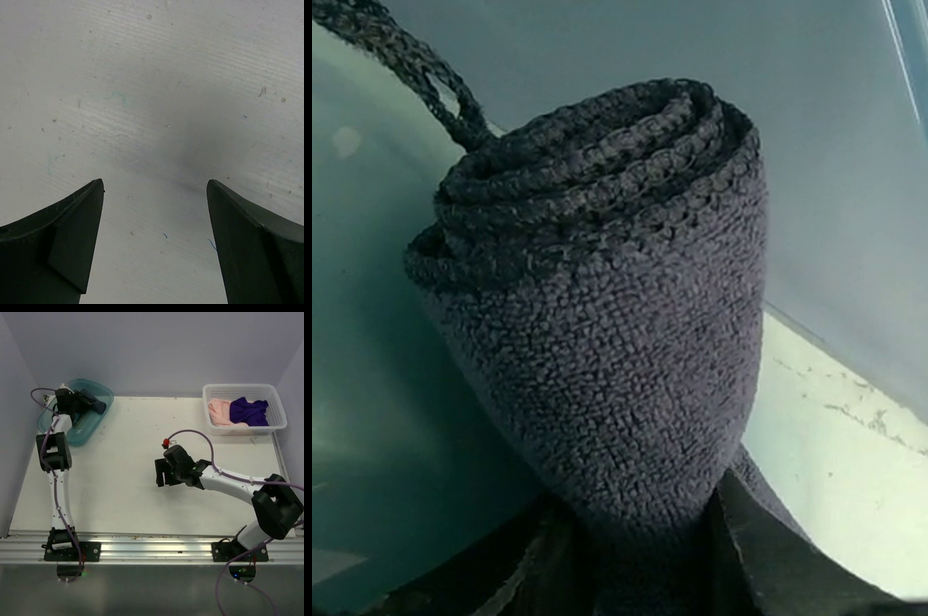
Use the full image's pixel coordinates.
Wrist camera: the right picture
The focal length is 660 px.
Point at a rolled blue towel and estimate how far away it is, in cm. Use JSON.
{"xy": [601, 311], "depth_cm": 8.0}
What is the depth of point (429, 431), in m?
0.12
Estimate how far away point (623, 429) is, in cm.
9.2
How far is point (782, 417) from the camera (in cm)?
23.2
